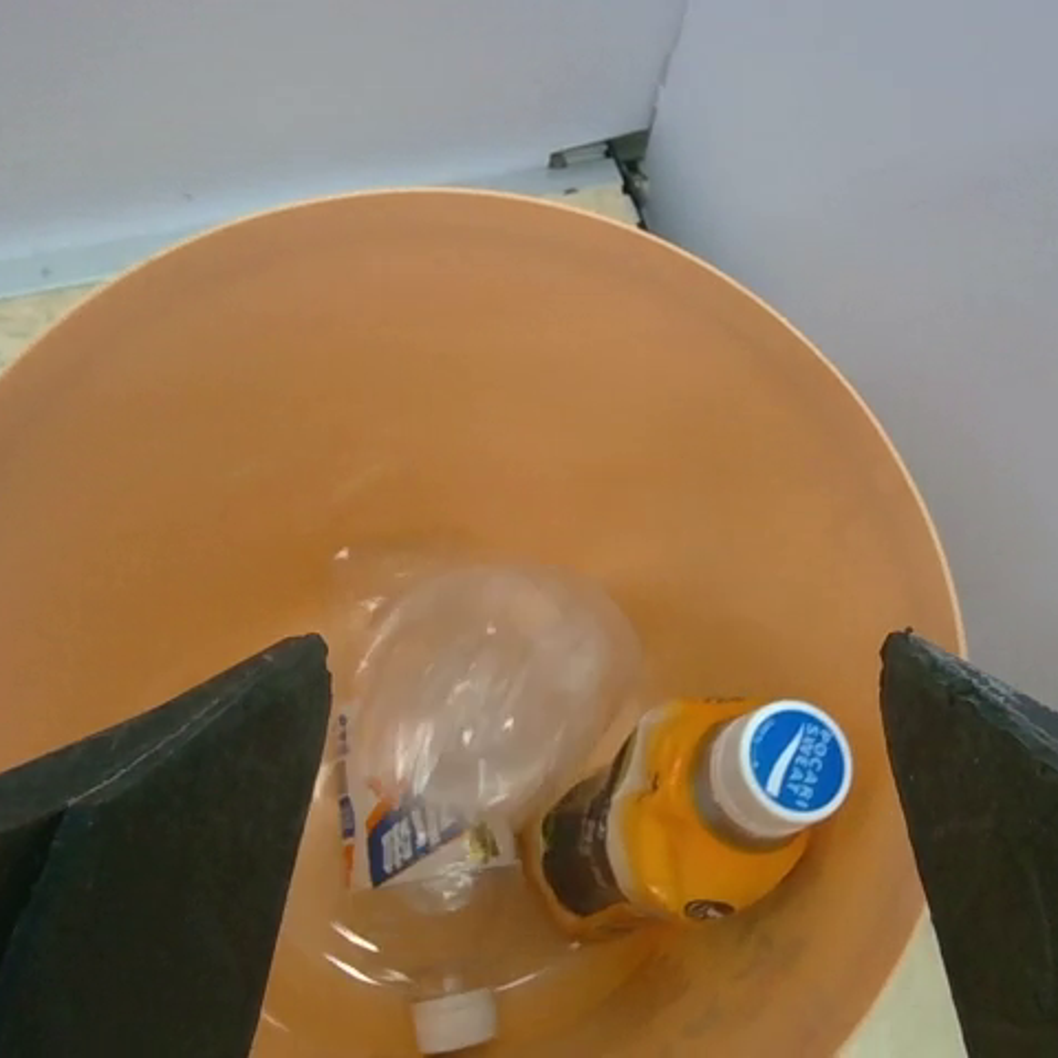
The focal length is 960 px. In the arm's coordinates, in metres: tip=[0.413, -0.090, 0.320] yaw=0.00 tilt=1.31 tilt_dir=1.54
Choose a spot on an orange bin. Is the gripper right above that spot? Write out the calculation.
Orange bin: pixel (210, 375)
Where the gripper would land: (522, 916)
Offset right in the picture ≈ -0.097 m
Offset up in the picture ≈ 0.113 m
Picture right, in the arm's axes = (cos(yaw), sin(yaw)) = (cos(0.00), sin(0.00)) = (1.000, 0.000)
Picture up, in the arm's axes = (-sin(yaw), cos(yaw)) = (0.000, 1.000)
Move = offset right × picture right + offset up × picture up = -0.097 × (1.000, 0.000) + 0.113 × (0.000, 1.000) = (-0.097, 0.113) m
Goal = tip + move = (0.413, -0.090) + (-0.097, 0.113) = (0.316, 0.023) m
Length of the move = √((-0.097)² + 0.113²) = 0.149 m
Lined up (within 0.02 m)? 0.149 ≥ 0.02, so no
